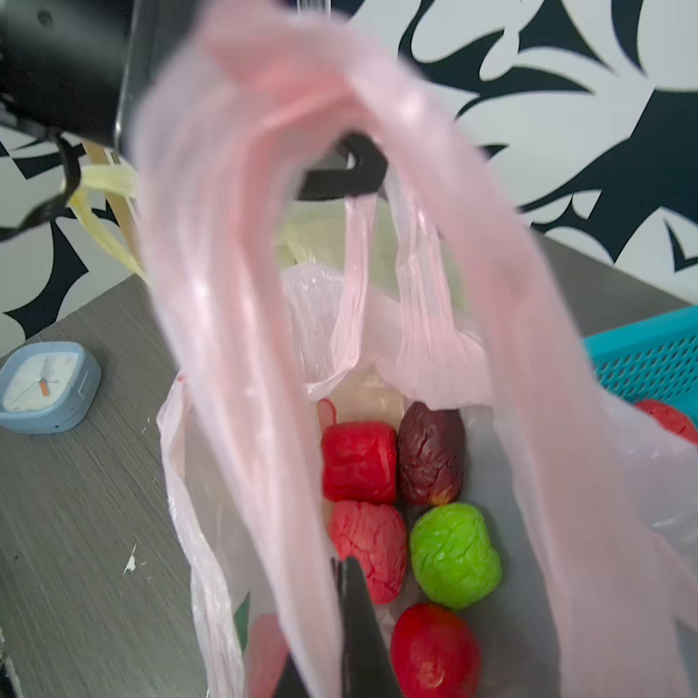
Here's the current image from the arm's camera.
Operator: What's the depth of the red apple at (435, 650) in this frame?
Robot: About 8.8 inches.
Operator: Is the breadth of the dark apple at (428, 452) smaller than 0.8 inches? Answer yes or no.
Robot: No
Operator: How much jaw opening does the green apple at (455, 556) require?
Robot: About 2.1 inches, judging by the image.
